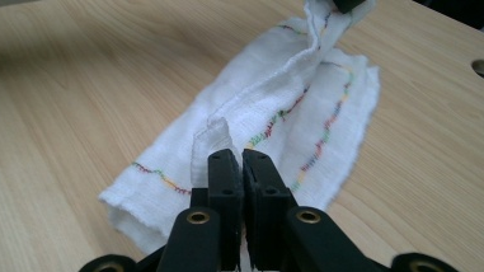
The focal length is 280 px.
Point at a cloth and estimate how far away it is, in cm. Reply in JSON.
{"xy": [299, 129], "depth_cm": 22.9}
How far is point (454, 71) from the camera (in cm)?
30.5
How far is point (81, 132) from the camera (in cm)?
21.6
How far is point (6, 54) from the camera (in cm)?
26.6
